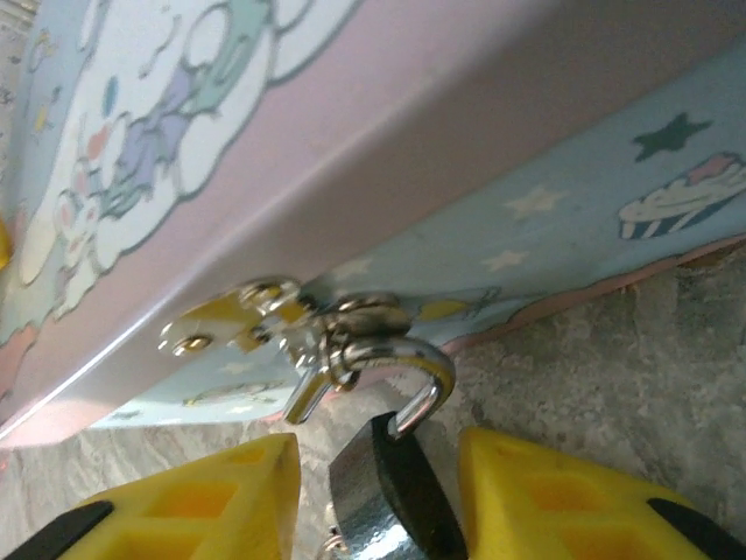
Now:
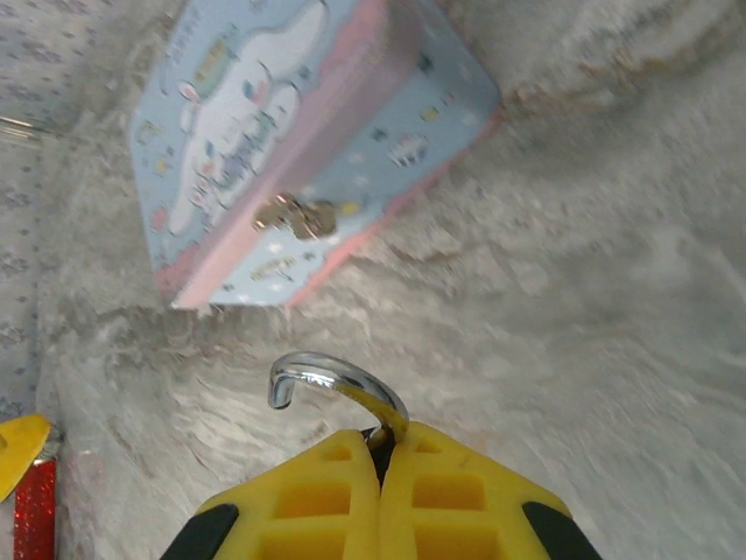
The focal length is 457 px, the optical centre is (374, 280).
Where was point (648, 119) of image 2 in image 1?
out of view
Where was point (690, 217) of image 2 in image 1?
out of view
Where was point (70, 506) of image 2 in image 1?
out of view
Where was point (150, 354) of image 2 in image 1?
hidden
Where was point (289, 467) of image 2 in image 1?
on the gripper
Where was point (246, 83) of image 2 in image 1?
out of view
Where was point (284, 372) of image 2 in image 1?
moved
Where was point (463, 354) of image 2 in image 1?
out of view
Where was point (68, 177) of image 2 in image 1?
hidden
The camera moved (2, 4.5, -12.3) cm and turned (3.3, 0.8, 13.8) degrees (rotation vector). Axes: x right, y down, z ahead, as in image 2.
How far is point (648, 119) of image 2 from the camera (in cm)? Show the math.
In image 1: out of view, so can't triangulate
Estimated depth: about 15.0 cm
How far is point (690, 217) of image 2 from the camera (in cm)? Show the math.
In image 1: out of view, so can't triangulate
Estimated depth: about 14.1 cm
